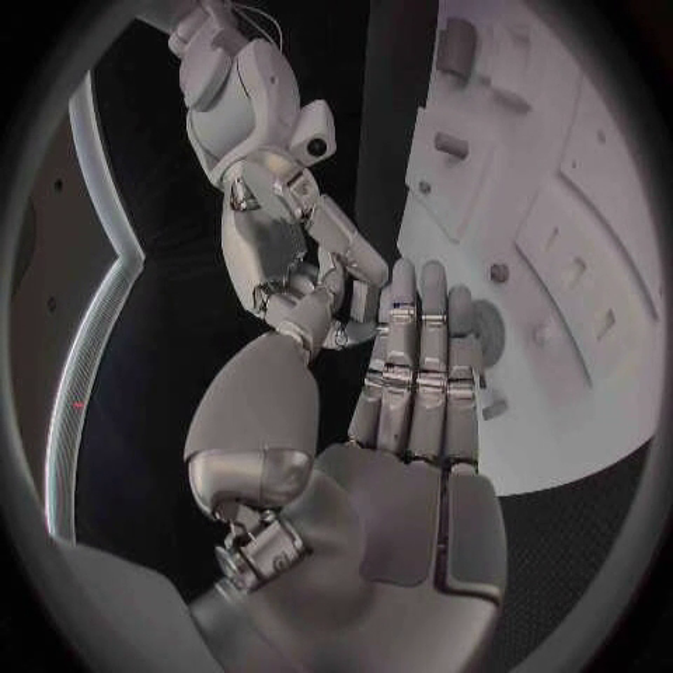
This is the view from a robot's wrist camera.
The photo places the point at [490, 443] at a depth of 0.163 m.
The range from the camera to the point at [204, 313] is 0.766 m.
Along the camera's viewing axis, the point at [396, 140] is 0.277 m out.
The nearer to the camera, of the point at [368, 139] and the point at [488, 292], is the point at [488, 292].
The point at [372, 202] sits 0.463 m from the camera.
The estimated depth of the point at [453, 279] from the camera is 0.214 m.
